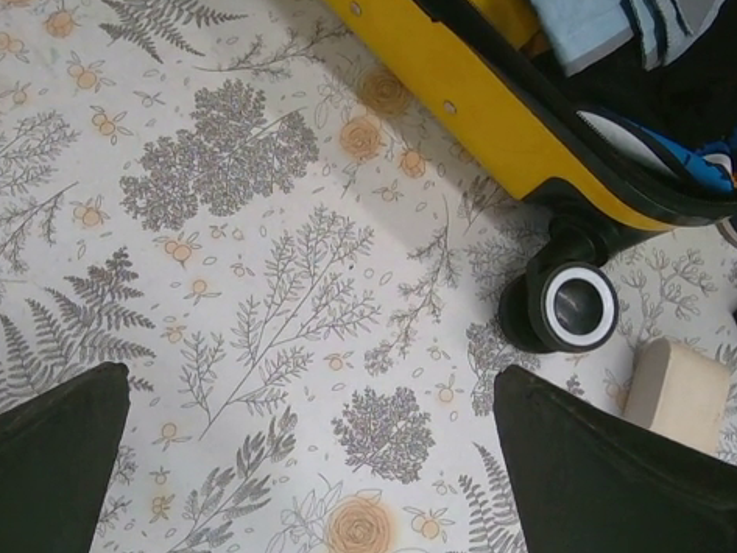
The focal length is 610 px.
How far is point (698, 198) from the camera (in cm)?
30.3
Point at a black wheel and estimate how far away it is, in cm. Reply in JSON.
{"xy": [514, 318], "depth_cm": 37.7}
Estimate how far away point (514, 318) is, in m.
0.377
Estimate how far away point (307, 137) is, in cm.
40.5
